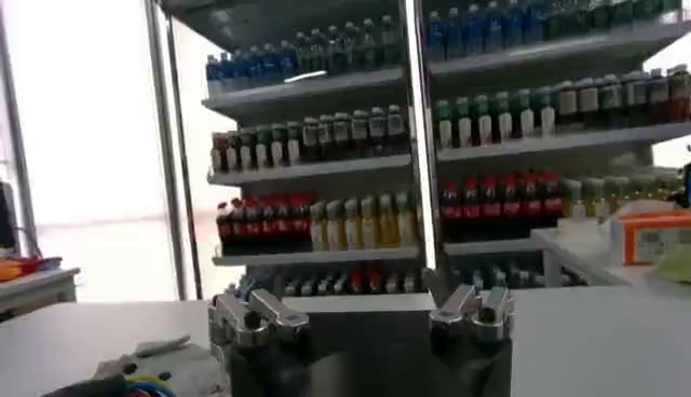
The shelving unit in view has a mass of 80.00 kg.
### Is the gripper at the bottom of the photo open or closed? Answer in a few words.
Open, with jaws apart

### Please determine how far apart the spot at <116, 260> and the point seen at <151, 366> are. In metres, please.
2.51 metres.

### Compute the depth of the spot at <213, 242> in camera coordinates. In metres, please.
2.27 metres.

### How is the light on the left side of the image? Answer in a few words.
Very bright and overexposed

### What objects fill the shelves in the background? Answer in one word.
Bottles

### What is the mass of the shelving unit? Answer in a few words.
80.00 kg

